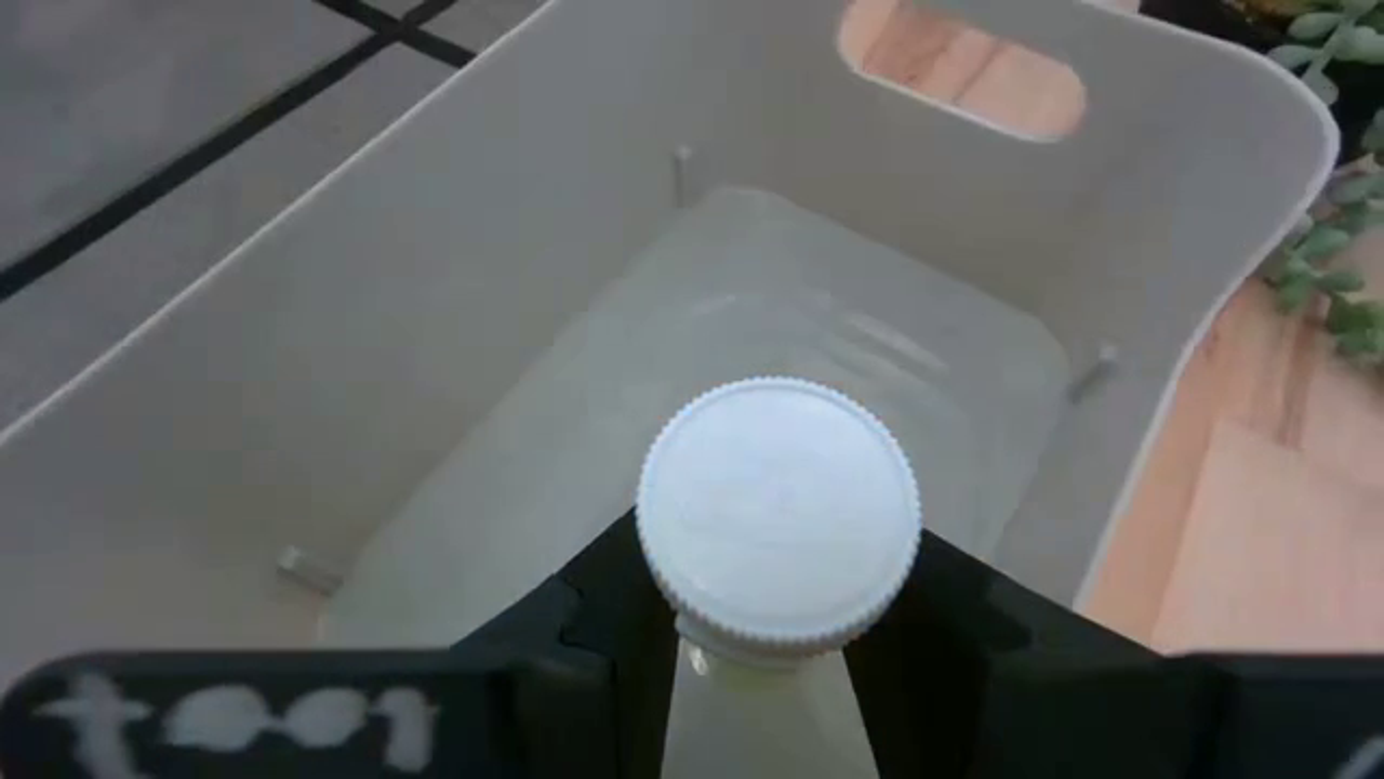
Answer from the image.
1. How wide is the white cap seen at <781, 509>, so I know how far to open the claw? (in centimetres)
2.9 centimetres
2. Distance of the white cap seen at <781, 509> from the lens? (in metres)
0.071 metres
